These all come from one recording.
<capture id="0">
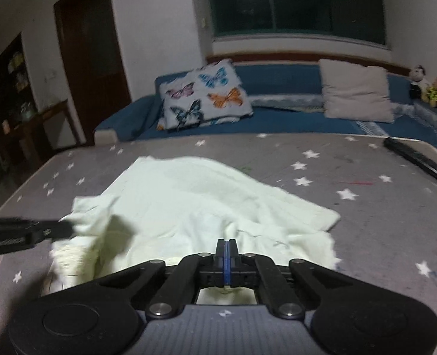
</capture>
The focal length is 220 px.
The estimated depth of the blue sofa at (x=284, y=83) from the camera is 1.59 m.
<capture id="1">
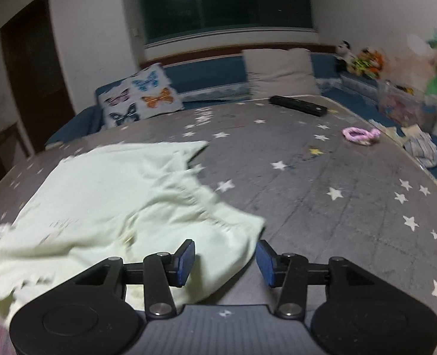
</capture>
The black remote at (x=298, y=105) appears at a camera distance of 0.51 m.
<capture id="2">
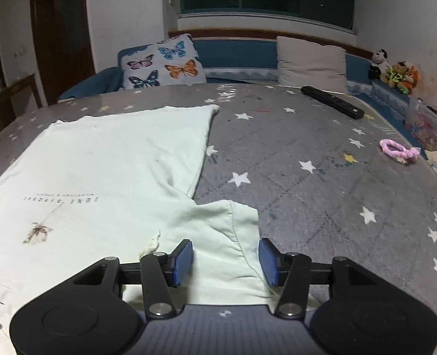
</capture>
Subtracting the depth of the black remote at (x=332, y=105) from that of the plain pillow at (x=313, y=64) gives 1.03 m.
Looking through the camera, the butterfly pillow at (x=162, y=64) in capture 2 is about 1.47 m away.
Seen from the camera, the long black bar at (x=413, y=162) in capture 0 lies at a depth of 0.32 m.
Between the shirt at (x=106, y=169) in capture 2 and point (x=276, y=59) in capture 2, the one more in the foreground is the shirt at (x=106, y=169) in capture 2.
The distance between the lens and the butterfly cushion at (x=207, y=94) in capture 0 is 1.50 m.
